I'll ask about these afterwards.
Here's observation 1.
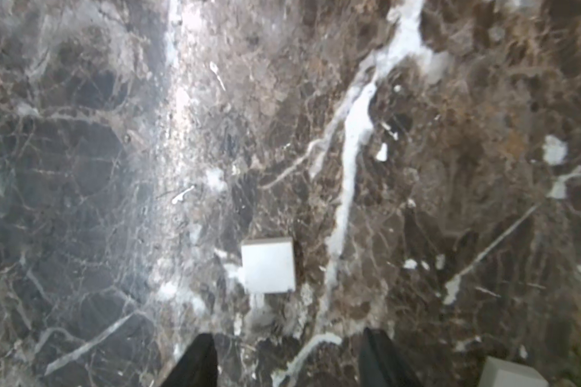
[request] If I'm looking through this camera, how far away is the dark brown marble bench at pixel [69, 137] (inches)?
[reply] 4.7 inches.
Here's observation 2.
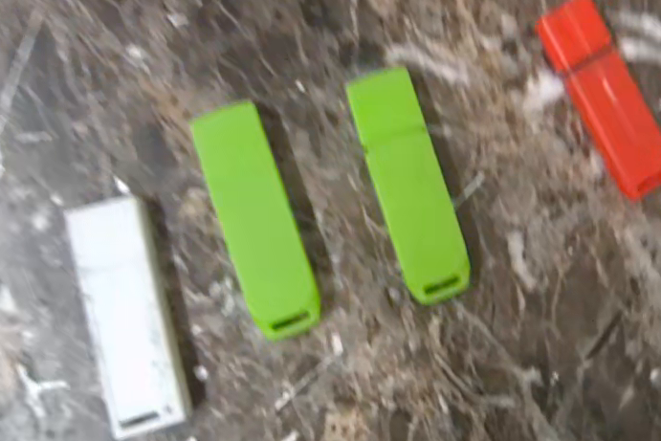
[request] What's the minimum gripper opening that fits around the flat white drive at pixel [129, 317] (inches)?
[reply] 0.8 inches.
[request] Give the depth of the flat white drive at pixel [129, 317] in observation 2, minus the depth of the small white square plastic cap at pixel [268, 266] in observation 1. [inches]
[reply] 2.1 inches.
